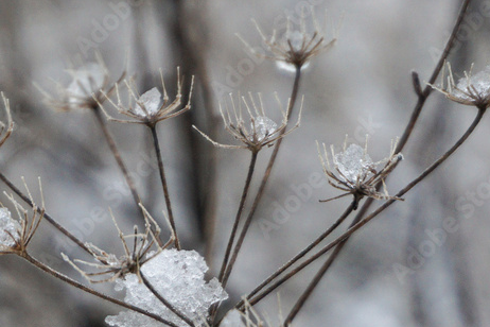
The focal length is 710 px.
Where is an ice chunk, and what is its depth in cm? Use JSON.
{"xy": [173, 289], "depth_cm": 8.7}
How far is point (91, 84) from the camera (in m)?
0.094
